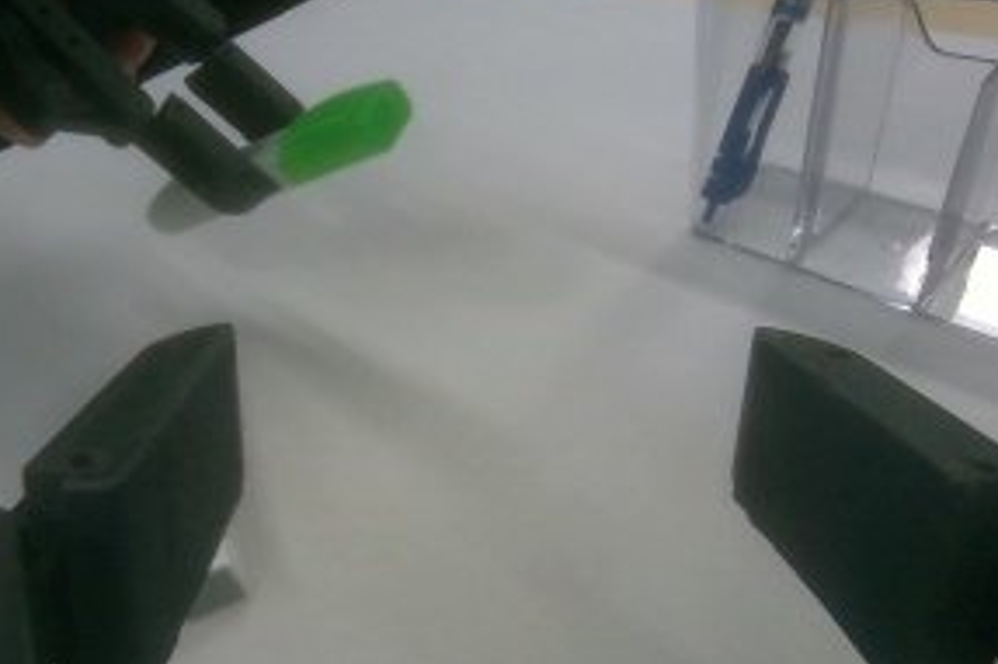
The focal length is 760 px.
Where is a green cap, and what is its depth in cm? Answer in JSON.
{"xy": [345, 130], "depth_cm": 21.5}
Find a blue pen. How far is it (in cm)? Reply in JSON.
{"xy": [749, 119], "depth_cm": 24.7}
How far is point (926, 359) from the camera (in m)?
0.230
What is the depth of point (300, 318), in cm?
30.2
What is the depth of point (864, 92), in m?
0.213
